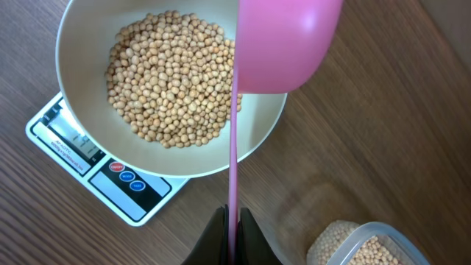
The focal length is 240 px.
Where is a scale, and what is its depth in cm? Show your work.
Pixel: (135, 192)
Edges: (43, 107), (162, 205)
Size in the image = √((162 - 43)² + (205 - 107)²) = 154 px
Real size ≈ 15.1 cm
Distance = focal length × real size / size in the image = 240 × 15.1 / 154 = 23.5 cm
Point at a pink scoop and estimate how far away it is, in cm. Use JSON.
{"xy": [285, 26], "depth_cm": 9.8}
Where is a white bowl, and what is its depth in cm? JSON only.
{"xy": [96, 18], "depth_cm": 17.8}
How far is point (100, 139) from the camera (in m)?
0.167
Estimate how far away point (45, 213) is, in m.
0.246
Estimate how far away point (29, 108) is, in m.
0.241
